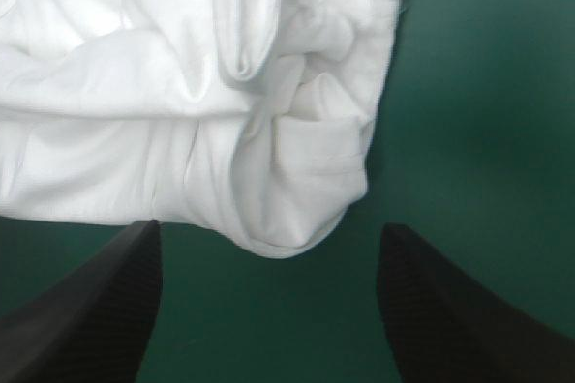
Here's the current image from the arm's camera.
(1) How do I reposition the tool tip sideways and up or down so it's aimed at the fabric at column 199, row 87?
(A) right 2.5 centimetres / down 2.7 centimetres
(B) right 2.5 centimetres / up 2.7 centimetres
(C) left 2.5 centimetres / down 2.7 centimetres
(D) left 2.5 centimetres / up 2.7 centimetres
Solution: (D) left 2.5 centimetres / up 2.7 centimetres
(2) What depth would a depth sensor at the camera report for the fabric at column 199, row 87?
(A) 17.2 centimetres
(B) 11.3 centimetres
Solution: (A) 17.2 centimetres
